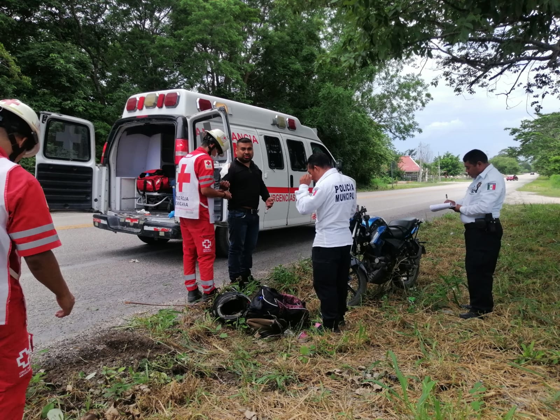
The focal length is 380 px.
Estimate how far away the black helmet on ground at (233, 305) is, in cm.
373.6
